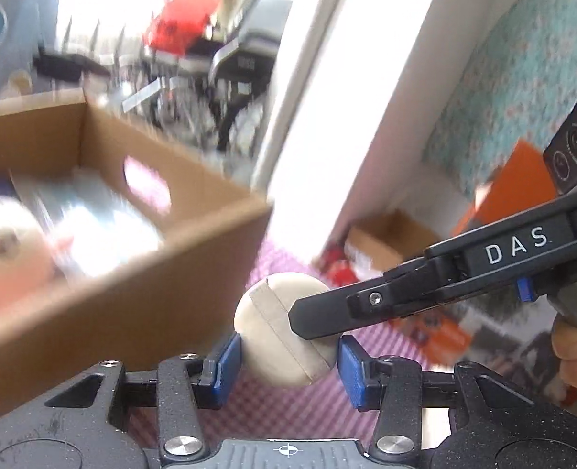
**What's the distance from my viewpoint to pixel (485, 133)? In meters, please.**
approximately 1.178 metres

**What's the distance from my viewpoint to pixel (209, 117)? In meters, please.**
approximately 1.212 metres

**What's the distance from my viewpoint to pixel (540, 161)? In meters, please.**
approximately 0.529 metres

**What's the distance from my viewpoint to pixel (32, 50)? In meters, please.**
approximately 1.108 metres

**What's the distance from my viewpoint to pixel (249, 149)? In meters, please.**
approximately 1.308 metres

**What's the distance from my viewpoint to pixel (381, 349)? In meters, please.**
approximately 0.331 metres

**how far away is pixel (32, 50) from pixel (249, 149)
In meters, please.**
approximately 1.102 metres

